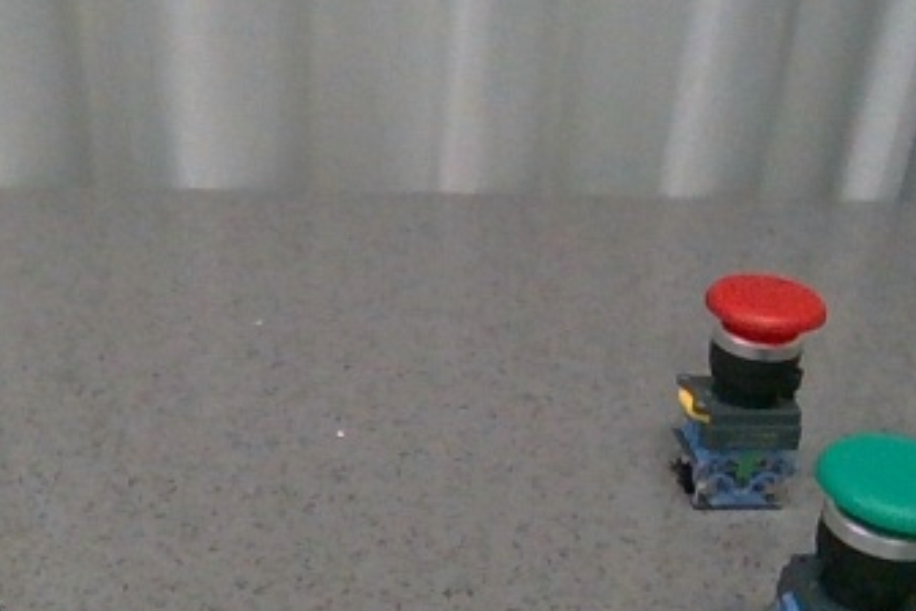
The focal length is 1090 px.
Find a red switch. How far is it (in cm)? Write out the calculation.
Pixel: (764, 306)
Opposite edges: (710, 310), (827, 310)
Span in the image = 827 - 710 = 117 px
Real span ~ 3.7 cm
Depth = focal length * real span / span in the image = 1090 * 3.7 / 117 = 34.5 cm
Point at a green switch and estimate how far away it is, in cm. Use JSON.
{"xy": [895, 489], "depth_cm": 26.5}
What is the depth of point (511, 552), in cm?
36.4
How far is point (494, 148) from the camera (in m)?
0.67
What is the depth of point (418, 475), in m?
0.40
